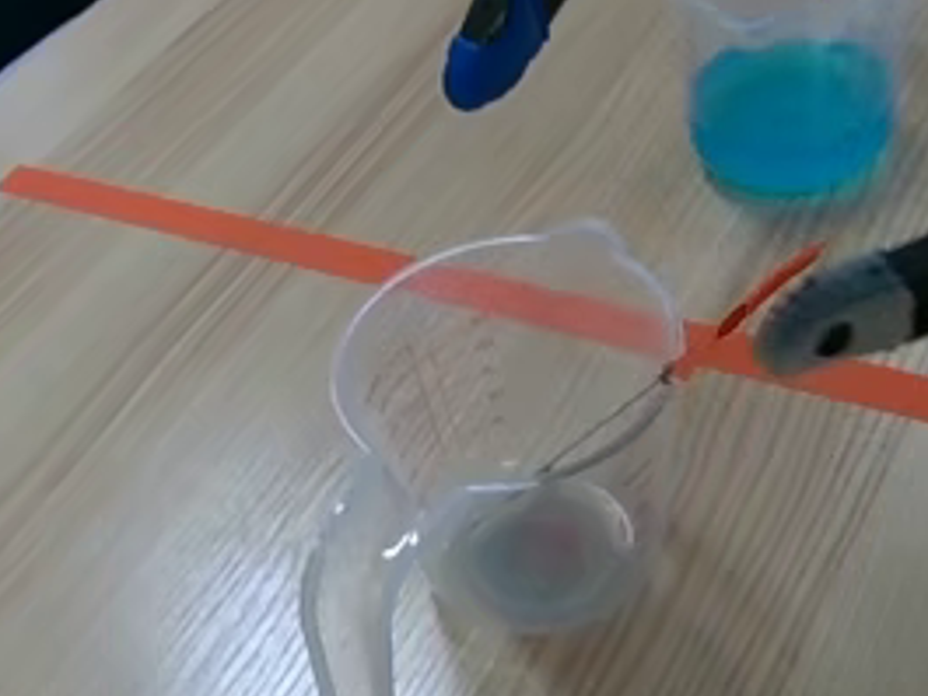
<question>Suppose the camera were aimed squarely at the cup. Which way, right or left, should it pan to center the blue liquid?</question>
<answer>Right</answer>
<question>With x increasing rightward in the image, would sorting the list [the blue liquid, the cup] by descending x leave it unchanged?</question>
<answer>Yes</answer>
